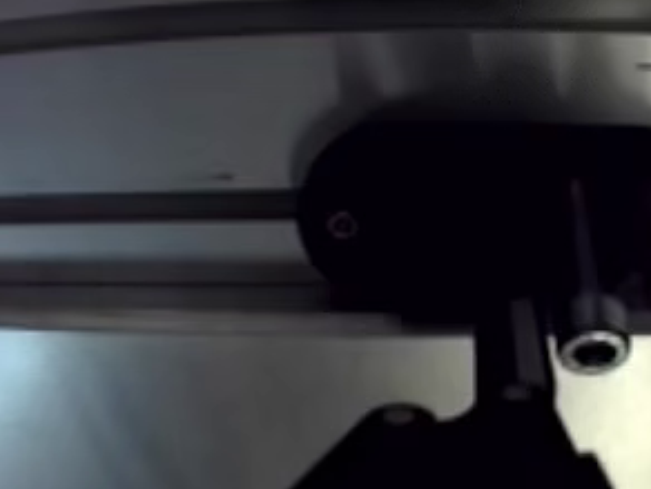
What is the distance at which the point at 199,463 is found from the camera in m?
0.26

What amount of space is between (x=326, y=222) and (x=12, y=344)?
106 millimetres

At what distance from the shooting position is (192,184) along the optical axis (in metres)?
0.22

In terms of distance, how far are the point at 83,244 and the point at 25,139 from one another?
0.03 metres

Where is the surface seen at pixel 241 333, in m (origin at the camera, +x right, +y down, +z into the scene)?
(-0.023, 0.024, 0.229)

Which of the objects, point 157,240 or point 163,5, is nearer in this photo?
point 163,5

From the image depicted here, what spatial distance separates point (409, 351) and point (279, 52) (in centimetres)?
8.4

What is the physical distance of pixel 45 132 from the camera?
0.721 ft

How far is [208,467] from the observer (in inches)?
10.13

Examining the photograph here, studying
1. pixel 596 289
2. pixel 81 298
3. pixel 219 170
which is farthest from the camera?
pixel 81 298

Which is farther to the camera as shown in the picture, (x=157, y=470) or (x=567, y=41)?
(x=157, y=470)

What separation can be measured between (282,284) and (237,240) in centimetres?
1.8

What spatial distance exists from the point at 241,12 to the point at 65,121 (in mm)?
57

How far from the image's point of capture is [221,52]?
0.20 metres

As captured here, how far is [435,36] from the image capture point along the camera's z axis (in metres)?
0.19

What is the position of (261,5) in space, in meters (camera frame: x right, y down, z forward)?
(-0.016, -0.056, 0.197)

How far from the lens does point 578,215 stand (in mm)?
188

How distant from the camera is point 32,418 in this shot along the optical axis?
25.8cm

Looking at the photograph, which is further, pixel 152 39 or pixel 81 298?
pixel 81 298

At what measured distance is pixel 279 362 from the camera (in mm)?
233

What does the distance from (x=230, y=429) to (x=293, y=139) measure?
0.09 metres

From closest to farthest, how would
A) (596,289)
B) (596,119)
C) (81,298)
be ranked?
1. (596,289)
2. (596,119)
3. (81,298)

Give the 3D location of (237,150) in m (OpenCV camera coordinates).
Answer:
(-0.022, -0.023, 0.214)
